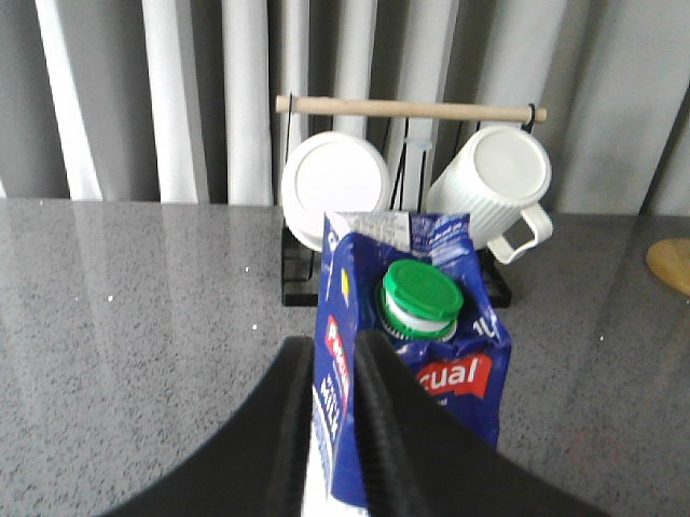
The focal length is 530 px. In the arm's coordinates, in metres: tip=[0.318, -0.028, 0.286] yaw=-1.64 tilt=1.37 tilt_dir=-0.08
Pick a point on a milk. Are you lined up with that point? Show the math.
Milk: at (415, 355)
Where the gripper would land, going straight down: below the picture
Error right in the picture ≈ 0.030 m
Error up in the picture ≈ 0.054 m
Picture right, in the arm's axes = (cos(yaw), sin(yaw)) = (cos(-1.64), sin(-1.64)) = (-0.069, -0.998)
Picture up, in the arm's axes = (-sin(yaw), cos(yaw)) = (0.998, -0.069)
Move = error right * picture right + error up * picture up = 0.030 * (-0.069, -0.998) + 0.054 * (0.998, -0.069) = (0.052, -0.034) m
Goal = tip + move = (0.318, -0.028) + (0.052, -0.034) = (0.370, -0.062) m
Length of the move = sqrt(0.052^2 + (-0.034)^2) = 0.062 m
Lined up (within 0.02 m)? 0.062 >= 0.02, so no
